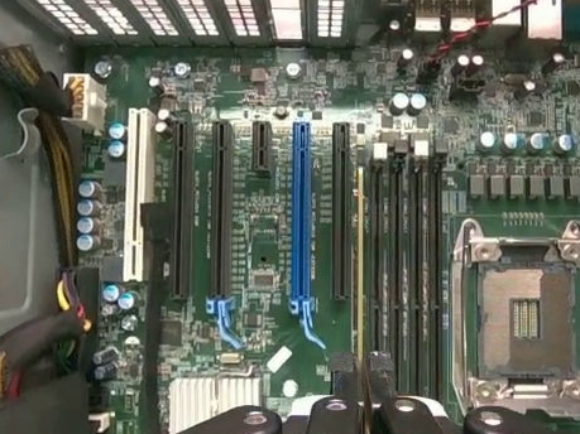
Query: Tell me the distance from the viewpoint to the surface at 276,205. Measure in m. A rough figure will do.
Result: 0.26
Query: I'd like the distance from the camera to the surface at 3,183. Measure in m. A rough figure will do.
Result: 0.22
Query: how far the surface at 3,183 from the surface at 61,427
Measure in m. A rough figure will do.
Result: 0.10
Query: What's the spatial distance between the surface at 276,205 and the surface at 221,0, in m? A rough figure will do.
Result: 0.10
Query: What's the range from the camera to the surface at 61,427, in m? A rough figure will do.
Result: 0.21
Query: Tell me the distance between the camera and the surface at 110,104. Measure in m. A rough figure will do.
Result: 0.27
